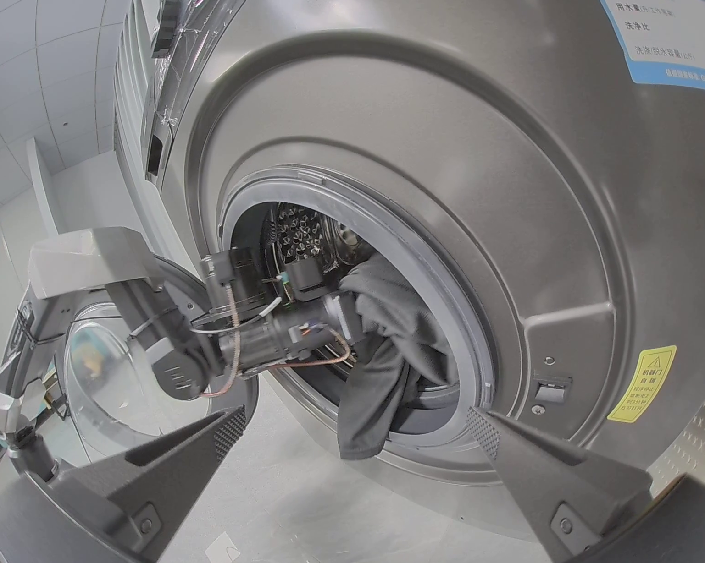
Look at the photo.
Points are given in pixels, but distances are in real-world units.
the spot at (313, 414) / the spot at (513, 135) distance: 45.9 centimeters
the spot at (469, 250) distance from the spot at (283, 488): 72.2 centimeters
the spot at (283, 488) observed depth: 48.8 centimeters
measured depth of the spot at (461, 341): 11.9 centimeters
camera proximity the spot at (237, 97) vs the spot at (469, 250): the spot at (469, 250)
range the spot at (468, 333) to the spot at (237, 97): 20.5 centimeters
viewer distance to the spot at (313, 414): 39.5 centimeters
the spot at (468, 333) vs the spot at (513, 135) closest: the spot at (513, 135)
